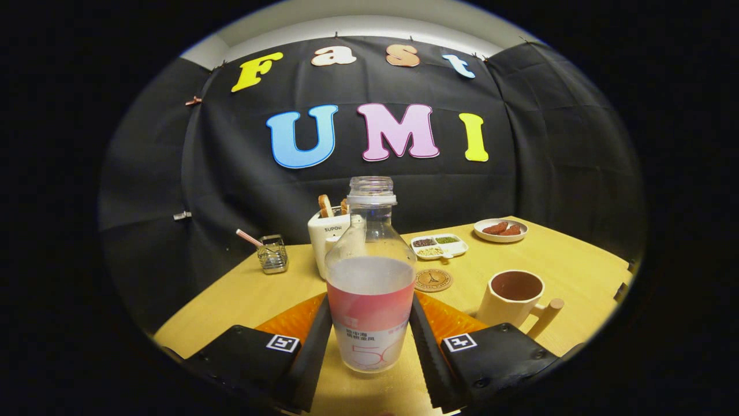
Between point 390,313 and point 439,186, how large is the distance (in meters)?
0.766

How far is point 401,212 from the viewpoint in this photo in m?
0.770

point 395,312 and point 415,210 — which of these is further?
point 415,210

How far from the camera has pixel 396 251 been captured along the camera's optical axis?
0.352 feet

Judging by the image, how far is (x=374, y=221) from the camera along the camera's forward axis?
110mm

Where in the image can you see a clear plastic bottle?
(370,277)

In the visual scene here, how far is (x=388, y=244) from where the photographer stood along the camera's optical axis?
0.352 feet

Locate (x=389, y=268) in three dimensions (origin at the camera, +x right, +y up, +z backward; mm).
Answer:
(8, -34, -101)

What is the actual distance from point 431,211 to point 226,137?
38.91 inches

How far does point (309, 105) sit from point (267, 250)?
646 millimetres

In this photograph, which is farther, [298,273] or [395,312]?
[298,273]

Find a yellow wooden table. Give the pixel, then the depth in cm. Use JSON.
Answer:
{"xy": [242, 294], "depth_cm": 30.7}

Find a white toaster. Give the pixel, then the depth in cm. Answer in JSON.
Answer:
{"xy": [328, 237], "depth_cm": 36.8}

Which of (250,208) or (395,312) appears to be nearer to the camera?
(395,312)

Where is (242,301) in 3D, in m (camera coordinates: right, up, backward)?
(-0.280, -0.207, -0.286)

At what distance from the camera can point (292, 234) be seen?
700mm

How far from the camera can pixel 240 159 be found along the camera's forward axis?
0.596 meters

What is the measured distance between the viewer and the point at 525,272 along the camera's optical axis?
0.194 meters

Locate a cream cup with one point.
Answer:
(513, 297)

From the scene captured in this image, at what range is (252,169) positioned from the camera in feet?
2.026

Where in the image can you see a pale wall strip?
(358, 26)

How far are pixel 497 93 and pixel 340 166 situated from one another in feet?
3.809
